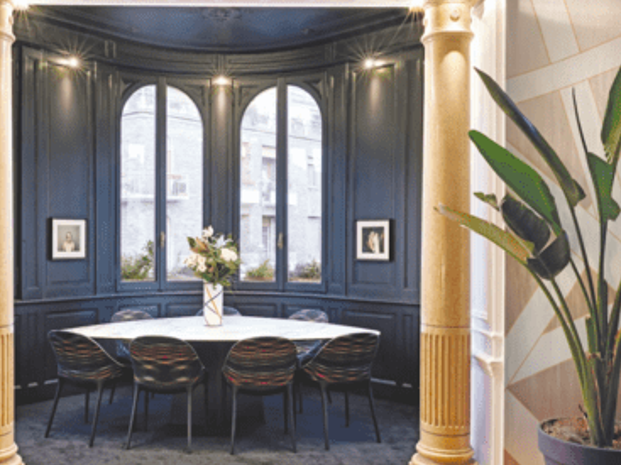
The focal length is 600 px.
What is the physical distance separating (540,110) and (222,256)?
8.57 feet

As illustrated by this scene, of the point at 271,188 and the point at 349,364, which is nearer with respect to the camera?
the point at 349,364

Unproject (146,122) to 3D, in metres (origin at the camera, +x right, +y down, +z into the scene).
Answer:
(-1.94, -1.30, 6.99)

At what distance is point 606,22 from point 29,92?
491cm

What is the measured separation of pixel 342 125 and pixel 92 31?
2902mm

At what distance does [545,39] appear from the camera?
13.0 ft

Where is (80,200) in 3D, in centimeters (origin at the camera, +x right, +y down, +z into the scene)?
(-245, -35, 621)

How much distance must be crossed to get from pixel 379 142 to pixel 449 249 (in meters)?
2.67

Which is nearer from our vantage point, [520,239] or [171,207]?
[520,239]

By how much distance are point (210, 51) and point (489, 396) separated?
16.6 ft

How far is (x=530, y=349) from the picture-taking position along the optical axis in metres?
3.93

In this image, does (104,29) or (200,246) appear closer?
(200,246)

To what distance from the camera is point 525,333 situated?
393cm

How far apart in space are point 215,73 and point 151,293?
2743 mm

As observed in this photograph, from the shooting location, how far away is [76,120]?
20.4 feet

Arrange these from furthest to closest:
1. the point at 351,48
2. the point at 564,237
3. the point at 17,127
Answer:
the point at 351,48 > the point at 17,127 > the point at 564,237

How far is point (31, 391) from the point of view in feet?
18.8

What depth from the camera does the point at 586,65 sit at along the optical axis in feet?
12.7

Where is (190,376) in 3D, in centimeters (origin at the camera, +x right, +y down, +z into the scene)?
(-90, 108, 443)

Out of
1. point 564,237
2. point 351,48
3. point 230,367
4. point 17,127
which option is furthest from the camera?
point 351,48

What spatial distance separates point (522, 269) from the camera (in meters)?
3.96

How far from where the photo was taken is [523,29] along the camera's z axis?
398cm

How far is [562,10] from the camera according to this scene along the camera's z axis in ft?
12.9
